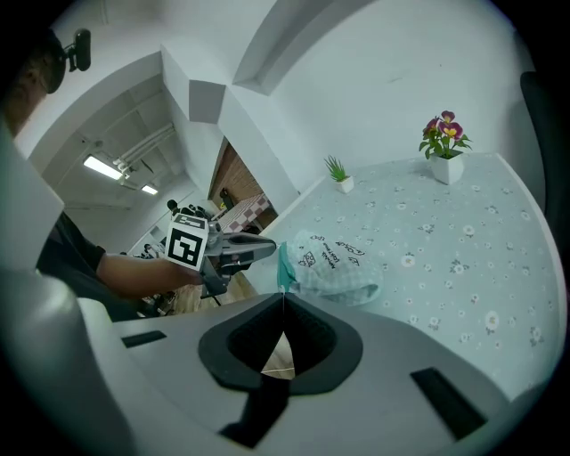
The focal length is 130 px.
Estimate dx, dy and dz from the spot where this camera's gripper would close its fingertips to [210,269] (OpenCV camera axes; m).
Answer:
(-0.115, 0.019, 0.095)

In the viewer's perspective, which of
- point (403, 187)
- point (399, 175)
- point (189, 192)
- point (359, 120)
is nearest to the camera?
point (403, 187)

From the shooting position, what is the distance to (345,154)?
22.91 inches

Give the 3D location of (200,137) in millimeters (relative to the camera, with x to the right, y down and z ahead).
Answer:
(-1055, -1128, 1363)

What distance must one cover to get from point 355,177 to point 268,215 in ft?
5.079

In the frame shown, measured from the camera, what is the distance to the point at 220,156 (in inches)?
57.21

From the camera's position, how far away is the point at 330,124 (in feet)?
1.707

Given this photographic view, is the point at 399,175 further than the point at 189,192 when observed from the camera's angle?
No

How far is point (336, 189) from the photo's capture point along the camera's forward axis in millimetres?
500

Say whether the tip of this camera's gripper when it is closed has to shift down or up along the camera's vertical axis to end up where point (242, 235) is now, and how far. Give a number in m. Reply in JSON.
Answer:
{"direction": "up", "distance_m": 0.033}

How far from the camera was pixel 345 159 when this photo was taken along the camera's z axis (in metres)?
0.601

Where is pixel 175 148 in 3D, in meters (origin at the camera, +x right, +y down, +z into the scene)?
(-3.053, -2.190, 2.833)

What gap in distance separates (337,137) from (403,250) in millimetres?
596

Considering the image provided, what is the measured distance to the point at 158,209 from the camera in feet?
12.415

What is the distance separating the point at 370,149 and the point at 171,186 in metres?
5.881

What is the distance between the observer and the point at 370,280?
14.1 centimetres

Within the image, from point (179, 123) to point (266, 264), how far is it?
267.8 cm

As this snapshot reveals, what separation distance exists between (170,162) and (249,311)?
5479mm

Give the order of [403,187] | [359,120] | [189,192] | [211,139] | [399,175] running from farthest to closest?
[189,192]
[211,139]
[359,120]
[399,175]
[403,187]

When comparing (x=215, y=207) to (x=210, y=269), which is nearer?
(x=210, y=269)

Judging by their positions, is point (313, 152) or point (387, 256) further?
point (313, 152)

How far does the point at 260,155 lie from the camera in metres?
0.769

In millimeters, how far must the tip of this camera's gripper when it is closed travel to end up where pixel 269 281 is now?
217

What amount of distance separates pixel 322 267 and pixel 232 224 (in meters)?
1.148

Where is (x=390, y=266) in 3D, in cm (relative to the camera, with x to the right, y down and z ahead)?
(16.8, 6.4, 17.5)

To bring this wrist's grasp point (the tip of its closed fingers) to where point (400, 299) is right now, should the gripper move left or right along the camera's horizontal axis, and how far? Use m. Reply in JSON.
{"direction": "right", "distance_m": 0.161}

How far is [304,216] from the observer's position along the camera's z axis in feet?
1.540
